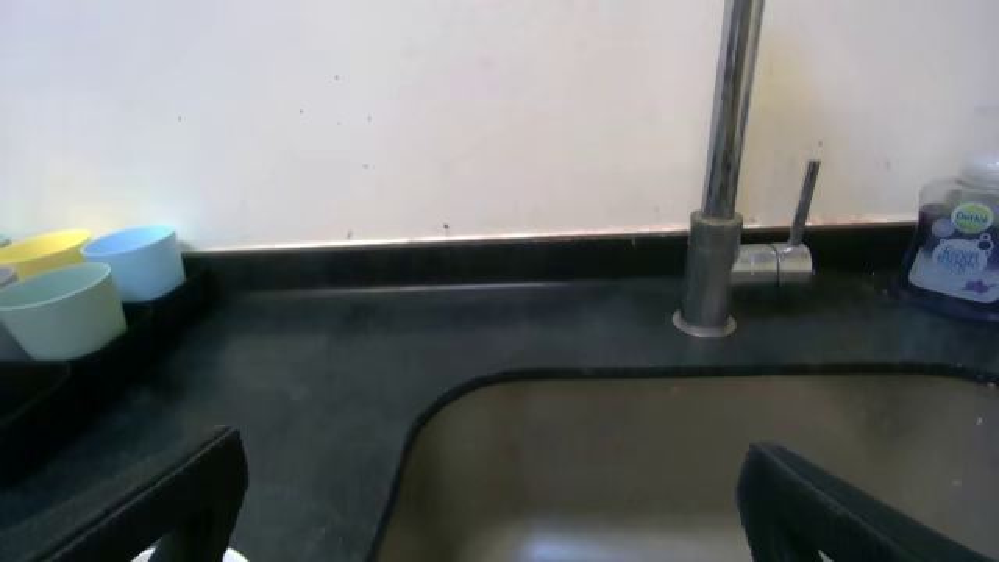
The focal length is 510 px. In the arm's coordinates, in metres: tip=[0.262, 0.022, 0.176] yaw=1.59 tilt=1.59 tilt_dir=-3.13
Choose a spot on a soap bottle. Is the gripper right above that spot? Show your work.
Soap bottle: pixel (954, 234)
Going straight down, the gripper lands: below the picture
Offset right in the picture ~ 0.329 m
Offset up in the picture ~ 0.288 m
Picture right, in the arm's axes = (cos(yaw), sin(yaw)) = (cos(1.59), sin(1.59)) = (-0.019, 1.000)
Picture up, in the arm's axes = (-sin(yaw), cos(yaw)) = (-1.000, -0.019)
Move = offset right * picture right + offset up * picture up = 0.329 * (-0.019, 1.000) + 0.288 * (-1.000, -0.019) = (-0.294, 0.324) m
Goal = tip + move = (0.262, 0.022) + (-0.294, 0.324) = (-0.032, 0.346) m
Length of the move = sqrt((-0.294)**2 + 0.324**2) = 0.438 m
Lined up (within 0.02 m)? 0.438 >= 0.02, so no
